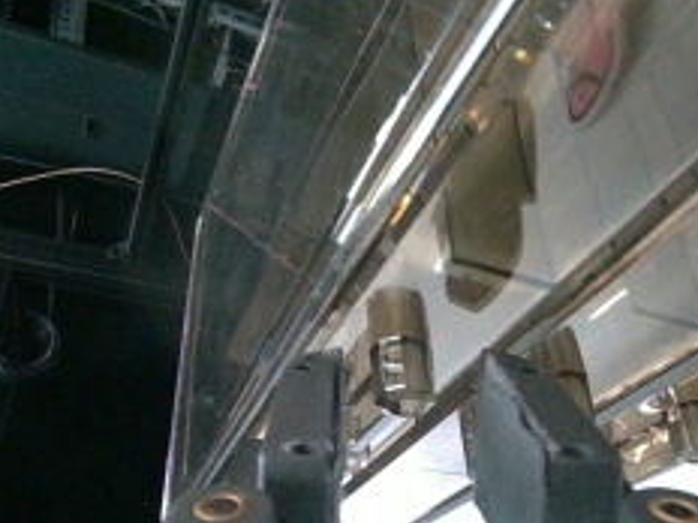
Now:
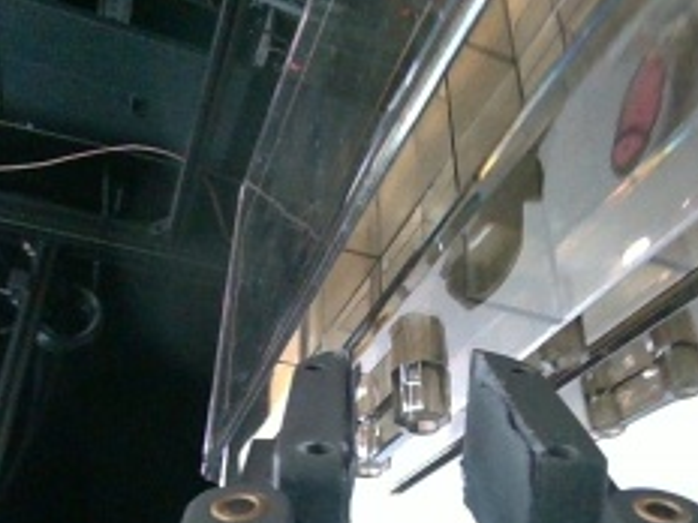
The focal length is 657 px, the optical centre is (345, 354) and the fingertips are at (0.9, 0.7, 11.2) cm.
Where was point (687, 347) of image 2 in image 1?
out of view
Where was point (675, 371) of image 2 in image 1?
[687, 430]
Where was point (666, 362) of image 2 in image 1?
[677, 422]
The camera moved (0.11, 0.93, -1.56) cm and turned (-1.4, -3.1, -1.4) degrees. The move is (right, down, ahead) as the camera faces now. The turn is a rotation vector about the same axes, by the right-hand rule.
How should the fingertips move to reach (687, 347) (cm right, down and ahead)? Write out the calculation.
Same point in image 1: out of view, so can't triangulate
Depth by eye ~ 11.7 cm
Right of the camera = (x - centre x) * depth / focal length = (687 - 345) * 11.7 / 657 = 6.1 cm
Down from the camera = (y - centre y) * depth / focal length = (347 - 354) * 11.7 / 657 = -0.1 cm
Offset = (right, down, depth) - fingertips = (6.1, -0.1, 11.7) - (0.9, 0.7, 11.2) = (5.2, -0.8, 0.5) cm
Is that point where the fingertips would close? no
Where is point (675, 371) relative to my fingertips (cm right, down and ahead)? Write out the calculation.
Same point in image 1: (687, 430)
Lens distortion: small
With the camera's turn undone = (687, 430) rotated by (1.4, 3.1, 1.4) degrees = (731, 425)
Disparity in x = 731 - 675 = 56 px
Pixels from centre = 731 - 345 = 386 px
Depth = (focal length * move right - pixels from centre * move ahead) / disparity = (657 * 0.11 - 386 * (-1.56)) / 56 = (72.27 - (-602.16)) / 56 = 674.43 / 56 = 12.0 cm
Right of the camera = (x - centre x) * depth / focal length = (675 - 345) * 12.0 / 657 = 6.0 cm
Down from the camera = (y - centre y) * depth / focal length = (371 - 354) * 12.0 / 657 = 0.3 cm
Offset = (right, down, depth) - fingertips = (6.0, 0.3, 12.0) - (0.9, 0.7, 11.2) = (5.1, -0.4, 0.8) cm
Is that point where the fingertips would close? no
